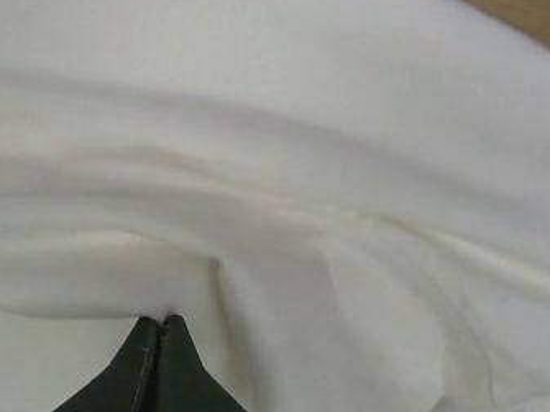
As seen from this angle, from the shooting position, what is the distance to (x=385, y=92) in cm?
19.9

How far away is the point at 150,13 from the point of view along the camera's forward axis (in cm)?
18.1

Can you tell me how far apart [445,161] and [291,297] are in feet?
0.208

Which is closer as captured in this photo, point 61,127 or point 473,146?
point 61,127

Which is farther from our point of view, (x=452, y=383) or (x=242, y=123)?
(x=452, y=383)

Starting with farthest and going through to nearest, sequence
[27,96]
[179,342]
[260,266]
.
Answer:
[260,266] > [27,96] > [179,342]

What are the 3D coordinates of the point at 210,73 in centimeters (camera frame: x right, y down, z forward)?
(-1.9, -3.8, 18.8)

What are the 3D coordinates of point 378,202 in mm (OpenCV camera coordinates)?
(32, -1, 207)

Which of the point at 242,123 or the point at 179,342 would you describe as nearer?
the point at 179,342

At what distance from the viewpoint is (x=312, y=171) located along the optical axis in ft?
0.658

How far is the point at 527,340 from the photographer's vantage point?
220 millimetres

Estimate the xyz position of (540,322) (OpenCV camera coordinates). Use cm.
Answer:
(8.6, 3.8, 22.1)

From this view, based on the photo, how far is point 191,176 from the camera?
0.194 metres

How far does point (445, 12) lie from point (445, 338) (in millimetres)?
102

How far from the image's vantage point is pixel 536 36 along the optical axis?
0.676 feet

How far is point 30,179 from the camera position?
18.4 cm

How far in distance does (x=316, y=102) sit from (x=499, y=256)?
0.262ft

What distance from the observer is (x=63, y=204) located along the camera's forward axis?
18.8cm

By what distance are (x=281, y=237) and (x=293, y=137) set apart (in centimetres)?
3.1

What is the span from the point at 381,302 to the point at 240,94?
0.081 metres

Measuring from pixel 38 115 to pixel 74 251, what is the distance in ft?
0.139

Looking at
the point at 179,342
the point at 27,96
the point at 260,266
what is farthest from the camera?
the point at 260,266

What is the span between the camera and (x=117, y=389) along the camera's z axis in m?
0.095
